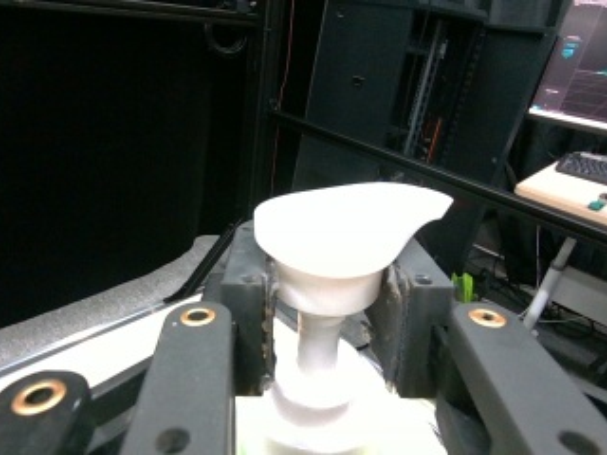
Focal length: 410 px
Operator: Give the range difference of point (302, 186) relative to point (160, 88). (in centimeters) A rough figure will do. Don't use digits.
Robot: Forty-nine centimetres
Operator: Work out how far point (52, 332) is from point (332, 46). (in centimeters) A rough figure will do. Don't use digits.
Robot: One hundred thirty-five centimetres
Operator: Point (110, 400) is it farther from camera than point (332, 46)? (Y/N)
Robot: N
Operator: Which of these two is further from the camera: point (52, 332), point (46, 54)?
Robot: Point (52, 332)
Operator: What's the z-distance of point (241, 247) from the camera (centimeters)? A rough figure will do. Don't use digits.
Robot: Nine centimetres
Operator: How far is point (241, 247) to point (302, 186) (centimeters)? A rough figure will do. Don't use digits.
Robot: One hundred sixty-eight centimetres
